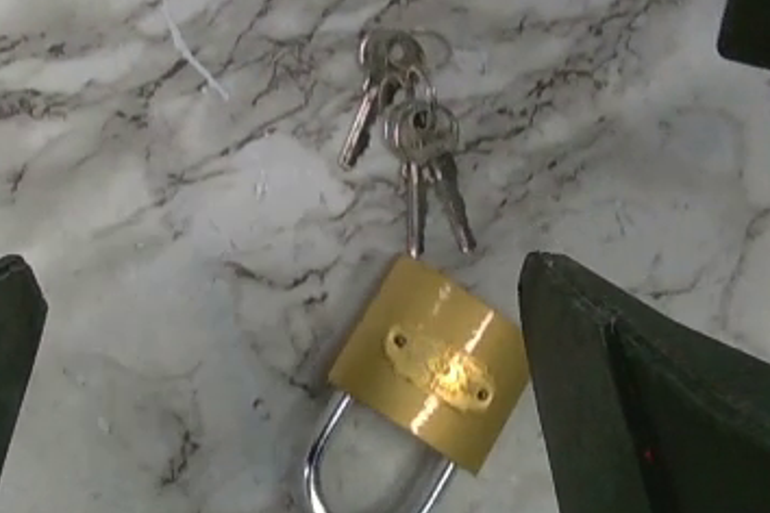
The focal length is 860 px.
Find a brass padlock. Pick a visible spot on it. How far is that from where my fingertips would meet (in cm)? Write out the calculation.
Where the fingertips would meet: at (277, 274), depth ≈ 14.9 cm
Brass padlock: at (433, 361), depth ≈ 21.7 cm
Forward = object depth - fingertip depth = 21.7 - 14.9 = 6.8 cm
Right of the fingertips ≈ 3.6 cm
Down from the fingertips ≈ 3.1 cm
Distance = √(forward² + right² + down²) = √(6.8² + 3.6² + 3.1²) = 8.3 cm
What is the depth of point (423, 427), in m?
0.21
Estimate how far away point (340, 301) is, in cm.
23.3
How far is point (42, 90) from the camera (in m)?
0.23
